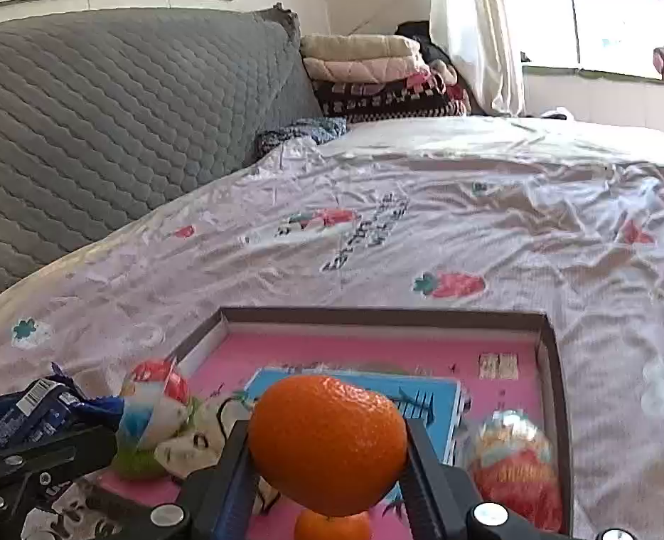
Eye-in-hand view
**What's the camera's distance to the spot at (200, 441) in m? Leave out the unit.**
0.22

**The orange at (328, 445) from the spot at (200, 441), distance in m? Leave out the unit.**
0.15

**Report the depth value at the orange at (328, 445). In m, please. Leave out the unit.**
0.09

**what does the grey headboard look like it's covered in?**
quilted fabric

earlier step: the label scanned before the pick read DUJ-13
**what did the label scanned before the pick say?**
the label read DUJ-13.

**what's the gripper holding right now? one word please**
orange

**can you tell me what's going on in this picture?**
a gripper is holding a piece of fruit above a pink-bottomed box of colorful items on a bed, with folded bedding stacked in the back near a window.

